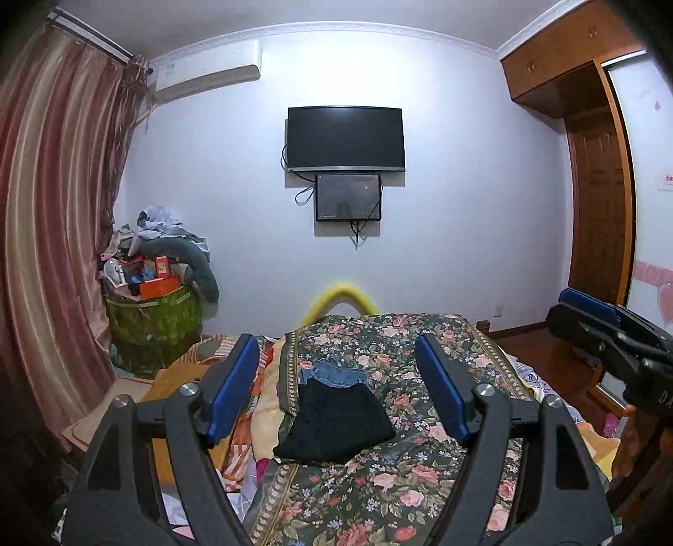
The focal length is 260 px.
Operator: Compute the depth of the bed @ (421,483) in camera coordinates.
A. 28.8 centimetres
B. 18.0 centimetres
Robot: A
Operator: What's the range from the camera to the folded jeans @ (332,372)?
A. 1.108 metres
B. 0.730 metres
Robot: B
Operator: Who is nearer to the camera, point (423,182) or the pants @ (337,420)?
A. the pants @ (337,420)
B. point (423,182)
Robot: A
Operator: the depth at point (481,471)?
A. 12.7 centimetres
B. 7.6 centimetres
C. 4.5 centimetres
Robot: C
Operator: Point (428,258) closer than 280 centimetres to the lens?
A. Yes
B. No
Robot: A
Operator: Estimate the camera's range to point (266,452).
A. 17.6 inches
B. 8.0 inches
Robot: A
